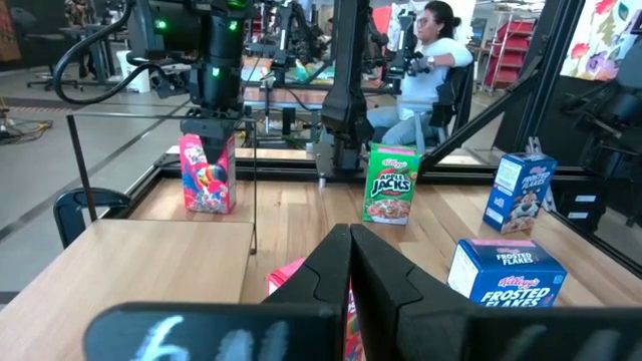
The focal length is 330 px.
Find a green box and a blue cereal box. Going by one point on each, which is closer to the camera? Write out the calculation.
Green box: at (395, 159), depth ≈ 48.7 cm
Blue cereal box: at (507, 275), depth ≈ 25.0 cm
Compare the depths: 25.0 < 48.7
Closer to the camera: blue cereal box
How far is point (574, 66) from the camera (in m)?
2.770
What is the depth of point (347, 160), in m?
0.650
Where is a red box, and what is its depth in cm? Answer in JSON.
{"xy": [208, 179], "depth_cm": 49.7}
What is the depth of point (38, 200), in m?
2.173
